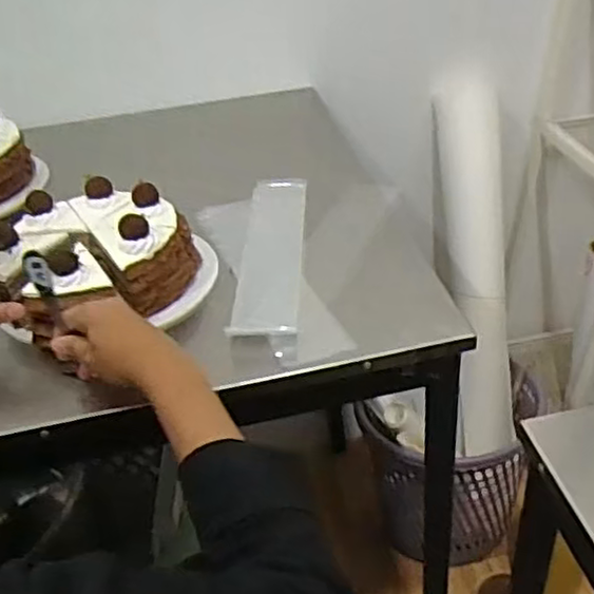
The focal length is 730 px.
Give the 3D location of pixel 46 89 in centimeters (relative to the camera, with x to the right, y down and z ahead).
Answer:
(-39.8, -32.3, 130.7)

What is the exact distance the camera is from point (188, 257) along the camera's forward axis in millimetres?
720

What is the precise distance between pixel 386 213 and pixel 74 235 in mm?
324

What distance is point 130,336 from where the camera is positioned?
0.56 meters

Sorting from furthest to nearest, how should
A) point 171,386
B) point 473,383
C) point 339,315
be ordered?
point 473,383 > point 339,315 > point 171,386

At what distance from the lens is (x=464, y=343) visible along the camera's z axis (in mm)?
641

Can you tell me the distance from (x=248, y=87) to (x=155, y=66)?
0.18 metres

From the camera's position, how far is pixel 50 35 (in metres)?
1.29

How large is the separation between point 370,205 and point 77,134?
0.40 meters

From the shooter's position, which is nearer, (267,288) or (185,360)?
(185,360)

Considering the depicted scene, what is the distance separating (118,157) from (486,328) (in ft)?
2.06

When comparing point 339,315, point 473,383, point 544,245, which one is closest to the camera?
point 339,315

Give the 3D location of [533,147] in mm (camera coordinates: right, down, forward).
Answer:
(405, -247, 1268)

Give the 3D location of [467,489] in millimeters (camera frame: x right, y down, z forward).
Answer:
(277, 310, 1123)

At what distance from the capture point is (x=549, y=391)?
1.38 meters

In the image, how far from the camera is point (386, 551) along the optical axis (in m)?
1.30

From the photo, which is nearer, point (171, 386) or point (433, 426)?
point (171, 386)

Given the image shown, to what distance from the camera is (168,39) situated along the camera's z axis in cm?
142.1

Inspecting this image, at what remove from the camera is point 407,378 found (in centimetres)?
63.5

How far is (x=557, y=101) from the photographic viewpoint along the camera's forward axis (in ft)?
4.08

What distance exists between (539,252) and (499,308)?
0.25m

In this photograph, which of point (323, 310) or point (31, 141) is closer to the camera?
point (323, 310)

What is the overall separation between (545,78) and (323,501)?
2.844ft
